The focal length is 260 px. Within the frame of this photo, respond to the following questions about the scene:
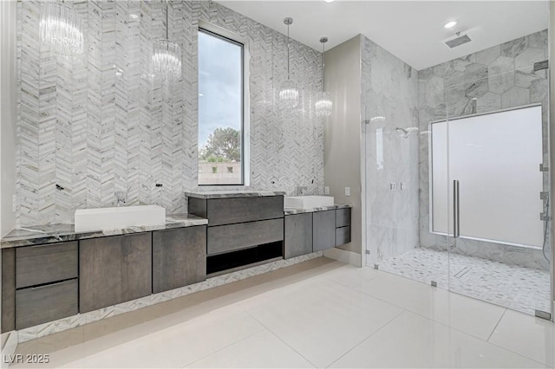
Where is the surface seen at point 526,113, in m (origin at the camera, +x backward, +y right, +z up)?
(-2.87, 2.78, 0.79)

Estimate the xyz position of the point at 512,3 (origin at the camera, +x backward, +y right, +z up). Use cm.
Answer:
(-310, 284, 219)

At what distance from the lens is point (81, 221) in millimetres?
1918

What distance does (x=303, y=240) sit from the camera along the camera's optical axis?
11.1 feet

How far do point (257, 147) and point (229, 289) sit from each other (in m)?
1.85

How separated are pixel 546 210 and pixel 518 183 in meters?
0.44

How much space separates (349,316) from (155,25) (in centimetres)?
352

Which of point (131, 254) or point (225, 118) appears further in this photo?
point (225, 118)

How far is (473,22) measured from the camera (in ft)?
11.5

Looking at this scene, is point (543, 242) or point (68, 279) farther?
point (543, 242)

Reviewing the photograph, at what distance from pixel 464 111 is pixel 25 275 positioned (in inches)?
183

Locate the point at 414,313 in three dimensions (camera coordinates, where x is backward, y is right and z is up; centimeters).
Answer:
(-247, 131, -124)

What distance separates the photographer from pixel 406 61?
4.73 meters

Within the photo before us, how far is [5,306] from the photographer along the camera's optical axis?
62.9 inches

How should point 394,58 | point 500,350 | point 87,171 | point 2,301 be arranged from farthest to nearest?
point 394,58 → point 87,171 → point 500,350 → point 2,301

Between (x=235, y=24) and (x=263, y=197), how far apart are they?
2.28 metres

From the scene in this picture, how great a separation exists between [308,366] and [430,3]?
406 centimetres

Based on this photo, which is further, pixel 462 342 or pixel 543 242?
pixel 543 242

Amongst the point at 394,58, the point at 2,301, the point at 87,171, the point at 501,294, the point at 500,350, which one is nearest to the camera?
the point at 2,301

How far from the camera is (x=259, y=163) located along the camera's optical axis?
3.56 meters

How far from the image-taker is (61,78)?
223 centimetres

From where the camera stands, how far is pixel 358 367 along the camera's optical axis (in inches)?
68.4

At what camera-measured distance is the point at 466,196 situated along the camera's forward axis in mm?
3262
